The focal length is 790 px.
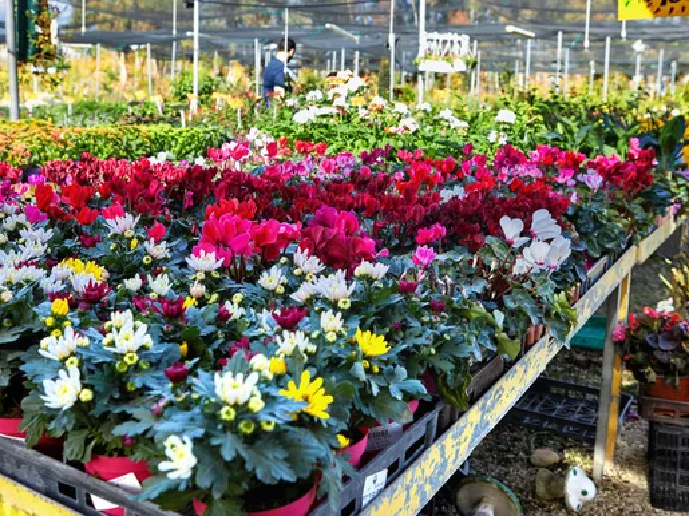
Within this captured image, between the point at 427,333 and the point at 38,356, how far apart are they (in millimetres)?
567

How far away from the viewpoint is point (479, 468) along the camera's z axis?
10.4 ft

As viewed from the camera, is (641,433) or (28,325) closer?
(28,325)

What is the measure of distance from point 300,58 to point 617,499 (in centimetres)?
1960

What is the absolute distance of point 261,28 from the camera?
1434cm

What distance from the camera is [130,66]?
84.2ft

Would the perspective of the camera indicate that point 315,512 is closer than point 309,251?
Yes

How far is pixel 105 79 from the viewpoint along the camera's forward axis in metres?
19.9

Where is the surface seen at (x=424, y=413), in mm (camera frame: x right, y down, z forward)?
(129, 250, 1257)

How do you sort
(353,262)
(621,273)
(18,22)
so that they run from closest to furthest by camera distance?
(353,262), (621,273), (18,22)

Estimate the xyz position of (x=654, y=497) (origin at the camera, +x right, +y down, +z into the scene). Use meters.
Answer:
(1.11, 0.86, 2.81)

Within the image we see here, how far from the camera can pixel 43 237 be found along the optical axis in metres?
1.64

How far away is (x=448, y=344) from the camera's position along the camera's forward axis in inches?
48.5

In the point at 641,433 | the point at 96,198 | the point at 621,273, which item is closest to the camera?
the point at 96,198

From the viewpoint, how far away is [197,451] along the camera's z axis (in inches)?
32.0

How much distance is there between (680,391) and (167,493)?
2.31m

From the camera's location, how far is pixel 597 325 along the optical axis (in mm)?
4336

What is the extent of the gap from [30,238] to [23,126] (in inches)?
164

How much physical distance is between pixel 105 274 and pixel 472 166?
2148mm

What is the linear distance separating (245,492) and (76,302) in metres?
0.54

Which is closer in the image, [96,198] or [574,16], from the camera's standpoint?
[96,198]

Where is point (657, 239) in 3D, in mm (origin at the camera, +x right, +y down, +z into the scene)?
(1408, -81, 3520)

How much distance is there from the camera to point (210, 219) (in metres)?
1.44
